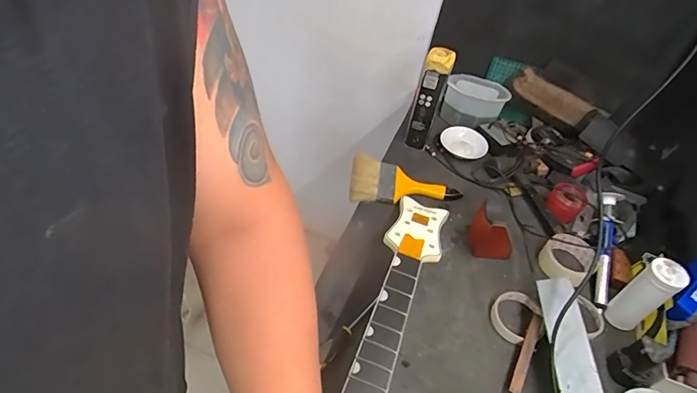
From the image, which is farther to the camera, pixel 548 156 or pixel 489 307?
pixel 548 156

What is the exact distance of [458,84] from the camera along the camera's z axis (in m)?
1.002

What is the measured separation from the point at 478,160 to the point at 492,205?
22.0 centimetres

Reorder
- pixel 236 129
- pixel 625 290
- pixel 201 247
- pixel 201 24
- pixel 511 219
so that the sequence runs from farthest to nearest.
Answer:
pixel 511 219
pixel 625 290
pixel 201 247
pixel 236 129
pixel 201 24

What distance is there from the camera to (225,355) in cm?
36.6

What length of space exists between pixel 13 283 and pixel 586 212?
0.899 meters

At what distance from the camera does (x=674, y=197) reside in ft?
2.742

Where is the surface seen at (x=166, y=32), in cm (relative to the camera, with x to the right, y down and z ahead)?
(-9.0, -8.1, 21.0)

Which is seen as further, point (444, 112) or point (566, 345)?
point (444, 112)

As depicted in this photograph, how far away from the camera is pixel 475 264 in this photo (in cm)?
75.0

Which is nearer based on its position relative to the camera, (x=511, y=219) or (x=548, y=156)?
(x=511, y=219)

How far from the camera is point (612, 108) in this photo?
937mm

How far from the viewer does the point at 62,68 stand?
0.542ft

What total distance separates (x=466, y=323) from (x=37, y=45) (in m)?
0.649

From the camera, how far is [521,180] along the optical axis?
872mm

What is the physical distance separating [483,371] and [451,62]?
539mm

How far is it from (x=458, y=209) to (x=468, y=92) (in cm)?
31.1

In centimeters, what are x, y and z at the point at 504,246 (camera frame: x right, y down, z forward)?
(26.9, 8.7, 73.3)

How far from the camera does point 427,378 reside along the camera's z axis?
1.992ft

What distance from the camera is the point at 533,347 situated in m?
0.639

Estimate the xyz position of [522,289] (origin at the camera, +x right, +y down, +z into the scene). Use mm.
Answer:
(294, 157, 715)

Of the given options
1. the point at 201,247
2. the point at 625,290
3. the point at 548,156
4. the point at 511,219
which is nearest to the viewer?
the point at 201,247

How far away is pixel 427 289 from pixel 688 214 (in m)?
0.544
